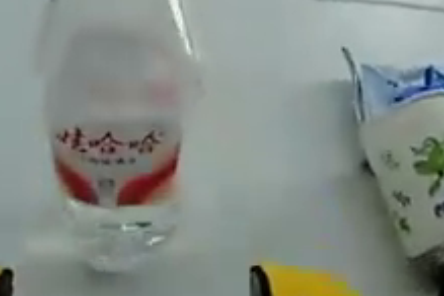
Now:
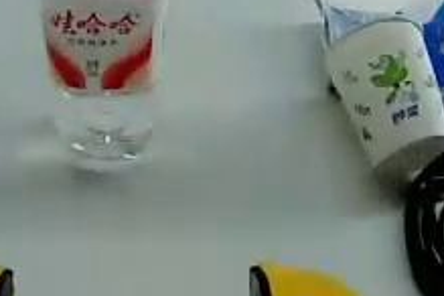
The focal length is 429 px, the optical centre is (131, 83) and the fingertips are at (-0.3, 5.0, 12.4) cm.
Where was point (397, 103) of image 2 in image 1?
[440, 194]
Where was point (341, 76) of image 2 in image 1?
[379, 156]
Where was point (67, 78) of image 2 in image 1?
[77, 191]
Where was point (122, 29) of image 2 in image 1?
[144, 148]
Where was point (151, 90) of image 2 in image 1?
[175, 193]
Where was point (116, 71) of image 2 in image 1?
[135, 188]
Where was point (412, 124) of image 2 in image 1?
out of view
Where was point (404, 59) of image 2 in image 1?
out of view
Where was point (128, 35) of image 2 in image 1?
[151, 154]
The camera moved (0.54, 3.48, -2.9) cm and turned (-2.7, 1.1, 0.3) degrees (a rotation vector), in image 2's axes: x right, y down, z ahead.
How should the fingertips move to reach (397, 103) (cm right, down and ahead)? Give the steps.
Same point in image 1: (440, 194)
Lens distortion: too large to triangulate
Depth ≈ 20.3 cm
Right of the camera ≈ 14.6 cm
Down from the camera ≈ 1.1 cm
From the fingertips = (right, down, depth) - fingertips = (14.6, 1.1, 20.3) - (-0.3, 5.0, 12.4) = (14.9, -3.9, 7.9) cm
Between the fingers? no
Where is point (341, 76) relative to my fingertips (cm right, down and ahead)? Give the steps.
Same point in image 1: (379, 156)
Lens distortion: too large to triangulate
Depth ≈ 24.1 cm
Right of the camera ≈ 12.9 cm
Down from the camera ≈ -0.4 cm
From the fingertips = (right, down, depth) - fingertips = (12.9, -0.4, 24.1) - (-0.3, 5.0, 12.4) = (13.2, -5.4, 11.7) cm
Between the fingers? no
